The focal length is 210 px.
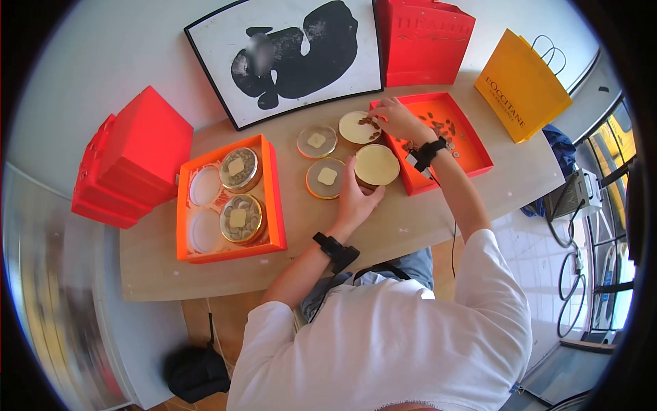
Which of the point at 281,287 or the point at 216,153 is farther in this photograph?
the point at 216,153

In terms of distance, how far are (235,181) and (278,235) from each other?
0.558 feet

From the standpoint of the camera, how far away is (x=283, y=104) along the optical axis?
565 mm

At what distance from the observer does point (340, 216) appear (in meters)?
0.45

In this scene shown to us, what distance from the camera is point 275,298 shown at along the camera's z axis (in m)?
0.41

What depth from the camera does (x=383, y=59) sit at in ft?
1.59

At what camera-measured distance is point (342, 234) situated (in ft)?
1.45

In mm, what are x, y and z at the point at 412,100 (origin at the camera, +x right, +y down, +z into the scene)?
(272, -337, 532)

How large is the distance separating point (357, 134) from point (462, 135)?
1.107 feet

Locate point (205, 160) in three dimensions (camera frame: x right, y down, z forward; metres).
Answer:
(-0.320, -0.142, 0.501)

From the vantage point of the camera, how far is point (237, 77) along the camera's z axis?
45.4cm

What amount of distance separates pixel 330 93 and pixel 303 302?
2.243 ft

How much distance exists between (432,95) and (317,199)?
48.8 centimetres

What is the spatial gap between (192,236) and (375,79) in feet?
2.29

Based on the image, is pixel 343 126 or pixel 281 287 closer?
pixel 281 287

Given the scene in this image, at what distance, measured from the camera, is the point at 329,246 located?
43.1cm

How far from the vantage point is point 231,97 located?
500mm

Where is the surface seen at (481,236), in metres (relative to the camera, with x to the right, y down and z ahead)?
(0.282, 0.043, 0.294)

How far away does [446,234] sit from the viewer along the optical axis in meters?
0.46

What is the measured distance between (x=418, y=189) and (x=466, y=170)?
7.86 inches

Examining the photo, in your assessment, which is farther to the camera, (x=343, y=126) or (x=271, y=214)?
(x=343, y=126)
